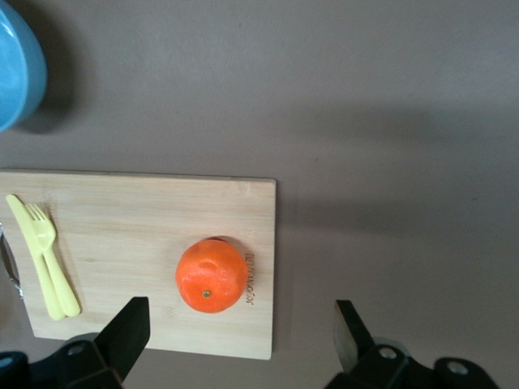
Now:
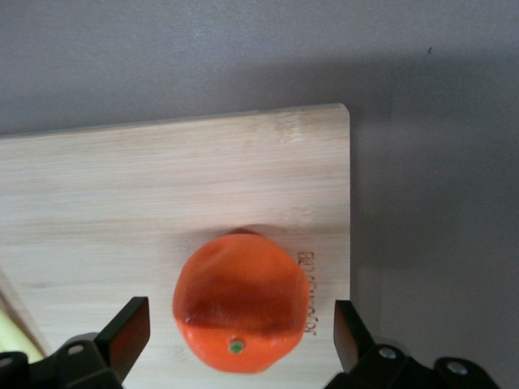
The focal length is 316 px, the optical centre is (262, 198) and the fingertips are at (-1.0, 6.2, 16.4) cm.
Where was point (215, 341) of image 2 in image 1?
[195, 290]
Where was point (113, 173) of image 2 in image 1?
[150, 200]
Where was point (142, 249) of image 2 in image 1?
[158, 243]
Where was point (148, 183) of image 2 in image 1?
[168, 207]
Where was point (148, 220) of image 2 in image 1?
[165, 228]
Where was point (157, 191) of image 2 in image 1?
[172, 212]
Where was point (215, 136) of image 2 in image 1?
[207, 188]
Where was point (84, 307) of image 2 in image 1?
[115, 276]
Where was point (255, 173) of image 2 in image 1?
[226, 209]
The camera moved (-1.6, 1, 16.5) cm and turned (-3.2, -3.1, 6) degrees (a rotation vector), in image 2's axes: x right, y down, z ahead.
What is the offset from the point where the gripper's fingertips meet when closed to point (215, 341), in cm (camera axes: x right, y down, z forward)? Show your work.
In image 1: (195, 290)
Lens distortion: small
With the camera's turn undone = (195, 290) rotated by (3.2, 3.1, -6) degrees = (222, 276)
Parallax in y = 276 - 341 = -65 px
Pixels from centre = 276 - 198 = 78 px
Depth = (focal length × move down - pixels from centre × move ahead) / parallax = (316 × 1 - 78 × 16.5) / (-65) = (316 - 1287) / (-65) = -971 / (-65) = 14.9 cm
Right of the camera = (x - centre x) × depth / focal length = (215 - 262) × 14.9 / 316 = -2.2 cm
Down from the camera = (y - centre y) × depth / focal length = (341 - 198) × 14.9 / 316 = 6.7 cm
Offset = (right, down, depth) - fingertips = (-2.2, 6.7, 14.9) - (-1.0, 6.2, 16.4) = (-1.2, 0.5, -1.5) cm
Between the fingers? yes
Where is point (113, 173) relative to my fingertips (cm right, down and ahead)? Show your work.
In image 1: (150, 200)
Lens distortion: small
With the camera's turn undone = (150, 200) rotated by (3.2, 3.1, -6) degrees = (169, 193)
Parallax in x = 169 - 113 = 56 px
Pixels from centre = 169 - 262 = -93 px
Depth = (focal length × move right - pixels from centre × move ahead) / parallax = (316 × (-1.6) - (-93) × 16.5) / 56 = (-505.6 - (-1534.5)) / 56 = 1028.9 / 56 = 18.4 cm
Right of the camera = (x - centre x) × depth / focal length = (113 - 262) × 18.4 / 316 = -8.7 cm
Down from the camera = (y - centre y) × depth / focal length = (173 - 198) × 18.4 / 316 = -1.5 cm
Offset = (right, down, depth) - fingertips = (-8.7, -1.5, 18.4) - (-1.0, 6.2, 16.4) = (-7.7, -7.7, 2.0) cm
Between the fingers? no
